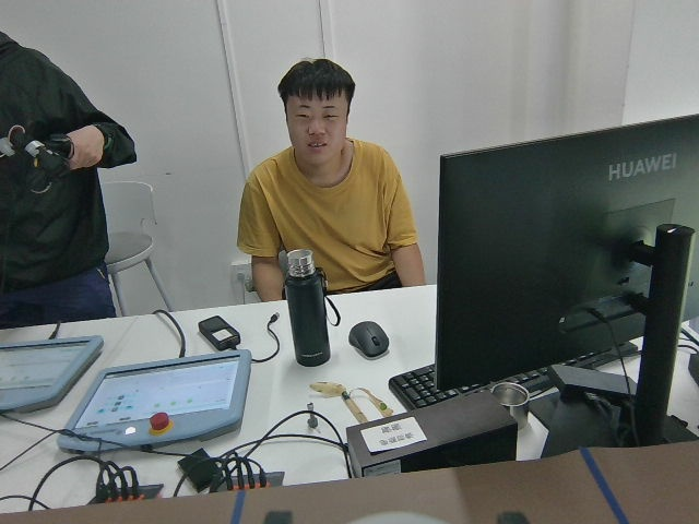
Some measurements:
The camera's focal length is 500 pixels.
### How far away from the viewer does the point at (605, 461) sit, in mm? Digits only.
570

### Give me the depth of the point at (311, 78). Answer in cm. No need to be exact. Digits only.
129

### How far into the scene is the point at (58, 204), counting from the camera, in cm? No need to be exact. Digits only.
143

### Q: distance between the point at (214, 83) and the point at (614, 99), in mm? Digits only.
1586

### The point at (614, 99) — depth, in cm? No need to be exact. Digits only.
171

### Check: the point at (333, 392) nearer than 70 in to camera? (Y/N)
Y

